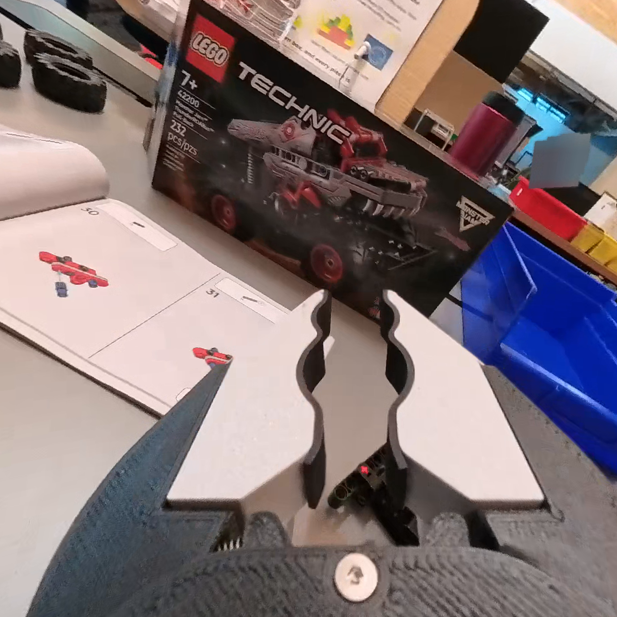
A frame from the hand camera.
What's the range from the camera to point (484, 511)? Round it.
6cm
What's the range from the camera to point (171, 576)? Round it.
5cm
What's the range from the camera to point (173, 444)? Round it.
8cm
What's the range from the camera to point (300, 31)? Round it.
38cm
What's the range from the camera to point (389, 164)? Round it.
26cm
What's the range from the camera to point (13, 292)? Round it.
19cm
